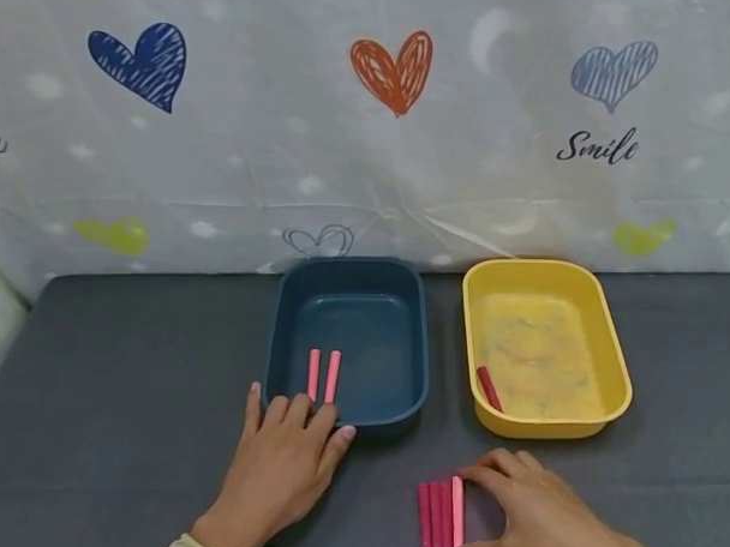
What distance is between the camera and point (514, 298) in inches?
29.09

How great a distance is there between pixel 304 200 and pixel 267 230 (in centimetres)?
6.8

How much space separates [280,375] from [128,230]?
0.836 ft

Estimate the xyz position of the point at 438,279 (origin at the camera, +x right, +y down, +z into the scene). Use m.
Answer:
(0.094, 0.008, 0.747)

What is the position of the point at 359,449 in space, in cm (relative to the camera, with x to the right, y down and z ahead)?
(-0.5, 19.9, 59.9)

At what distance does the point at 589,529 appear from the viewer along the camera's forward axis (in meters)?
0.43

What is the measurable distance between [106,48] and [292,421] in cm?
37.9

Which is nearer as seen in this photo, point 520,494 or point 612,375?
point 520,494

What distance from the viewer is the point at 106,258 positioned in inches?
29.99

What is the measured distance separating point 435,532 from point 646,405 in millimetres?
283

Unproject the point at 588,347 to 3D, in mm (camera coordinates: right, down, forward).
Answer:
(265, 97, 671)

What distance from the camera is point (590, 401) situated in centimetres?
61.9

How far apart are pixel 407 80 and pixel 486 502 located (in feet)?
1.45

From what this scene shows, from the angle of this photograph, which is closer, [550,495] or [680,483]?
[550,495]

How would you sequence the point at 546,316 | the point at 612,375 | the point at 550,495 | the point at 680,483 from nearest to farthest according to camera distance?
the point at 550,495 < the point at 680,483 < the point at 612,375 < the point at 546,316

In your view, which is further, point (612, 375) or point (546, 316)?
point (546, 316)

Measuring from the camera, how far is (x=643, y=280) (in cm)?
76.3

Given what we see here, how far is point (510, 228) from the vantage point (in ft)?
2.25

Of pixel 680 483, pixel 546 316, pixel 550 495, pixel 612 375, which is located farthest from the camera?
pixel 546 316

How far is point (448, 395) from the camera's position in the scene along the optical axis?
641 millimetres

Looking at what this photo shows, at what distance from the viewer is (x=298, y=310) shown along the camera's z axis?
71.3cm

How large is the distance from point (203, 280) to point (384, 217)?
0.30 metres

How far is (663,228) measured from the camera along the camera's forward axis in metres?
0.69
